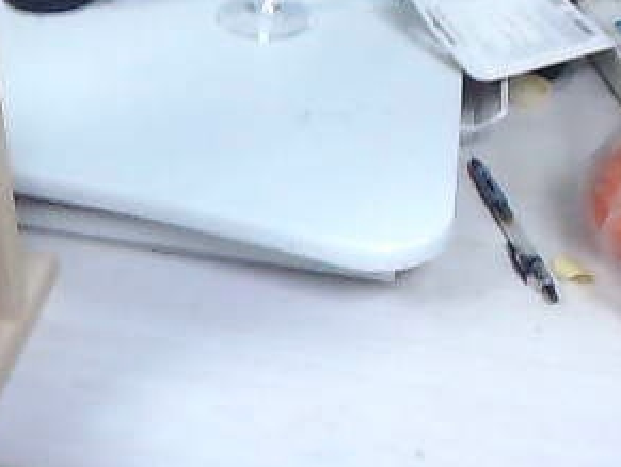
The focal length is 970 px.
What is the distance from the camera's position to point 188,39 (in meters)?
0.699

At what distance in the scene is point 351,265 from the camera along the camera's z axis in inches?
21.17

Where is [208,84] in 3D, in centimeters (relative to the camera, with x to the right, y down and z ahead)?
(-7.0, -10.2, 65.2)

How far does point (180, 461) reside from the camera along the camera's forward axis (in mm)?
479

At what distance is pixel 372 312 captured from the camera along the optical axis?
1.867 ft

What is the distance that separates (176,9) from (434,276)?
30.1 centimetres

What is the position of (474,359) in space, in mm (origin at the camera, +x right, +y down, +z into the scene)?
(90, 68, 547)

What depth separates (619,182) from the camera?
1.874ft

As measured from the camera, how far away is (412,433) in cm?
50.4

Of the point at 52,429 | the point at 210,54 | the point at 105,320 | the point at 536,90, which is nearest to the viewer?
the point at 52,429

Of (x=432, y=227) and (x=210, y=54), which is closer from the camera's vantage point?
(x=432, y=227)

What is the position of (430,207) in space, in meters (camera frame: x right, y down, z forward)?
(0.068, -0.015, 0.559)

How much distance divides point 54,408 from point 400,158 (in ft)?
0.816

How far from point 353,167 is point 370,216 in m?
0.048

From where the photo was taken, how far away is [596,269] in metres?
0.615

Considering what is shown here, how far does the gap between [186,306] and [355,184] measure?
0.121 m

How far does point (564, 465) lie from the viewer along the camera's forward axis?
0.497m

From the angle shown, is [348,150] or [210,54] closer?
[348,150]

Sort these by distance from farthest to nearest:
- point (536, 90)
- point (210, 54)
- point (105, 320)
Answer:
point (536, 90)
point (210, 54)
point (105, 320)

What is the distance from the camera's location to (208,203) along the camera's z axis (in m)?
0.548

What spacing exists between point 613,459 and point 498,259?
15.2 cm

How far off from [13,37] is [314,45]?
21.9 cm
